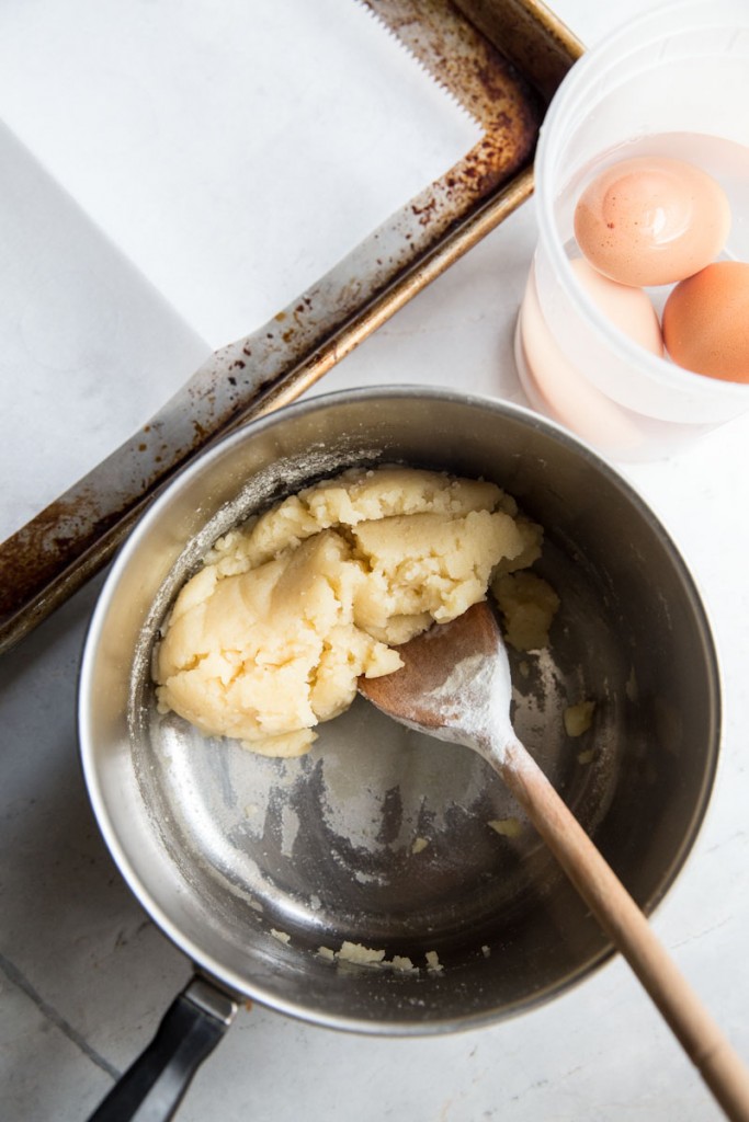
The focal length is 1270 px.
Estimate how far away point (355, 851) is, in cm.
46.6
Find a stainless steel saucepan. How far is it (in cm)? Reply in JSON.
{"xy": [383, 780], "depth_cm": 47.0}
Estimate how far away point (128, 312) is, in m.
0.452
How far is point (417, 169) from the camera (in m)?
0.459
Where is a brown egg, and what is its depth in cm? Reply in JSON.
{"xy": [651, 220], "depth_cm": 42.0}
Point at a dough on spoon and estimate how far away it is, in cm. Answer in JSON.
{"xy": [330, 597], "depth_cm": 42.8}
